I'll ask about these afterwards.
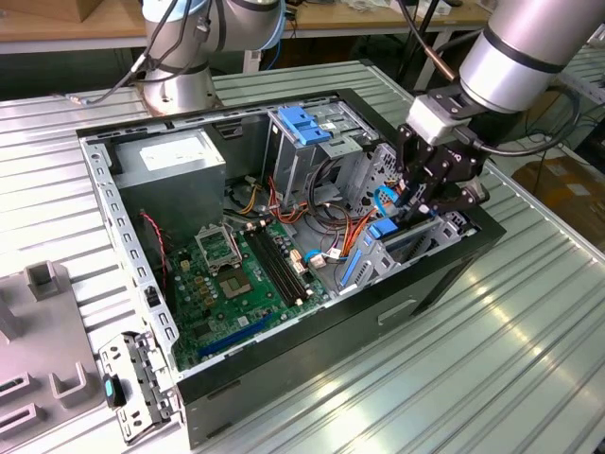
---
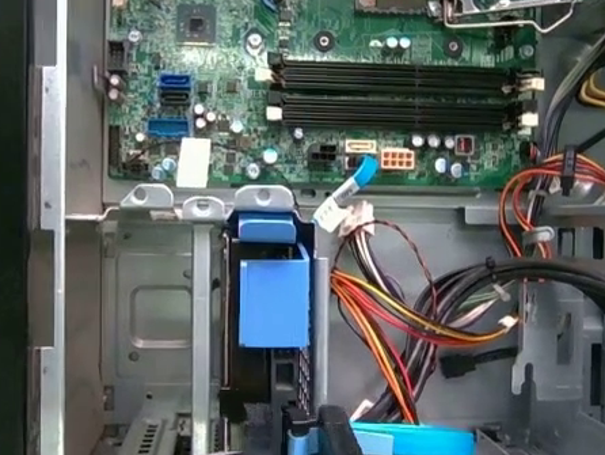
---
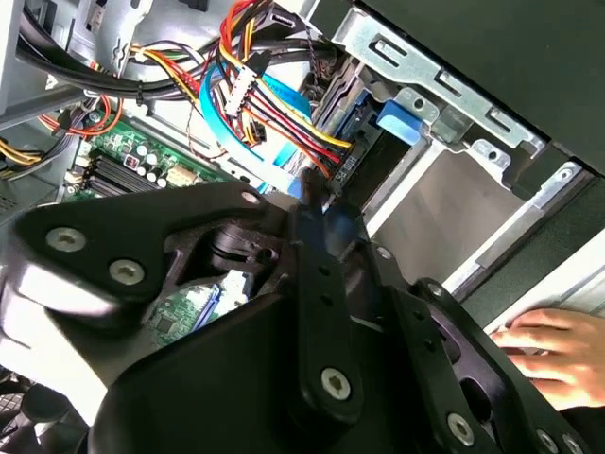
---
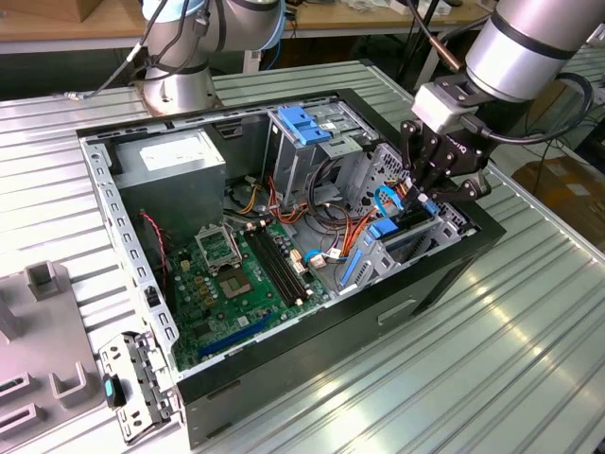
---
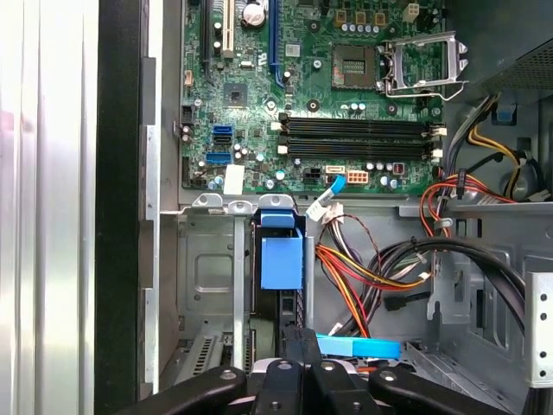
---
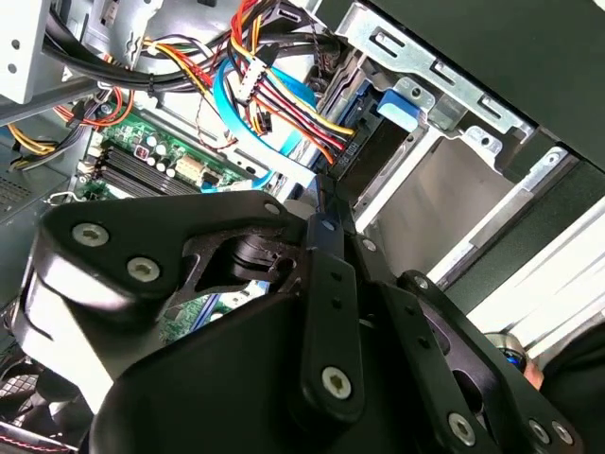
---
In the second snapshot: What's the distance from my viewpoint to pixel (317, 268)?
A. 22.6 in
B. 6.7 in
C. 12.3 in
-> B.
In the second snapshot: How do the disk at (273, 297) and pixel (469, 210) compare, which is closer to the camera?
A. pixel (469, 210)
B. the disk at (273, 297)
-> B.
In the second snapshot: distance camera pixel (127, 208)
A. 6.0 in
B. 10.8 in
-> A.
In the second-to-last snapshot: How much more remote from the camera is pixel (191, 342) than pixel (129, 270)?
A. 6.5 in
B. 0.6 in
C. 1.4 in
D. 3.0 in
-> A.
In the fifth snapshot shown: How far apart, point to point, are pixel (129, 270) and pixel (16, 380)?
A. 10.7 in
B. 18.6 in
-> A.
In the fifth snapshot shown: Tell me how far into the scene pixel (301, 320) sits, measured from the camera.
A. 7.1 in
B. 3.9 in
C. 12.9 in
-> A.
